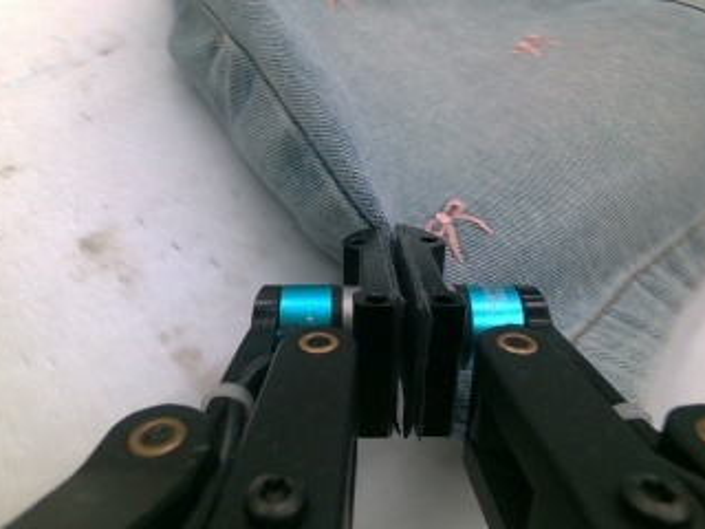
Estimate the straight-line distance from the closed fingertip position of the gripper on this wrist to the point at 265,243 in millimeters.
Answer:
60

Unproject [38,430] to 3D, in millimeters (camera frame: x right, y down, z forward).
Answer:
(-81, 43, 122)

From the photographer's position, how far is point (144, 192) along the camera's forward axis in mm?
164

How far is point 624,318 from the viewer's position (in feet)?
0.475

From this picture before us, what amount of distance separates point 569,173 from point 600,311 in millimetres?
52

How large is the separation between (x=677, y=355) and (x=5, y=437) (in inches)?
7.54

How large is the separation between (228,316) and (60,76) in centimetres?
13.2

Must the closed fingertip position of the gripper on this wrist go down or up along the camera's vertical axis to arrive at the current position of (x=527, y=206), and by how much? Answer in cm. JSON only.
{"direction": "up", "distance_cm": 2.6}

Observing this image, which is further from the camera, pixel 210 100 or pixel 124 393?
pixel 210 100

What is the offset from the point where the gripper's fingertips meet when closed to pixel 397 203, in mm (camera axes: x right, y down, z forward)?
(7, -27, 44)

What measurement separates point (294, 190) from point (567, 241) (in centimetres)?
8.6

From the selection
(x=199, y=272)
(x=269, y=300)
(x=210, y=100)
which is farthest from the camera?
(x=210, y=100)

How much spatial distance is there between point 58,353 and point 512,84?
0.188 meters

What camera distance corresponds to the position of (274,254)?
6.15 inches

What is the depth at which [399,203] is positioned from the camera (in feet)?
0.517

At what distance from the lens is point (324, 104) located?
136 mm

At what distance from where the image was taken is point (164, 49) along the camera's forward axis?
206 millimetres

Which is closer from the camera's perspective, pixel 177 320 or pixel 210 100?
pixel 177 320

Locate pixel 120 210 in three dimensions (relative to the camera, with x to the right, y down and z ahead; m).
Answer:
(-0.078, -0.018, 0.160)

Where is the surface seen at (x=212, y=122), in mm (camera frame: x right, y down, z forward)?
(-55, -55, 185)

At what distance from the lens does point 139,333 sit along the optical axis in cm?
13.8

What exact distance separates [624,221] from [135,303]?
16.1 centimetres

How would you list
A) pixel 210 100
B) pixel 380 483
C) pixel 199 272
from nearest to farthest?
pixel 380 483 < pixel 199 272 < pixel 210 100

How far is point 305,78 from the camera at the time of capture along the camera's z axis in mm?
138

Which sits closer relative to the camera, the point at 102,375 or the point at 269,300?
the point at 269,300

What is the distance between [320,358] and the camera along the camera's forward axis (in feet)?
0.235

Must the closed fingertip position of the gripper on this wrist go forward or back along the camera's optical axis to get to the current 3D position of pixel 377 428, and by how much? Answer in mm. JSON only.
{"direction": "back", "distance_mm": 26}
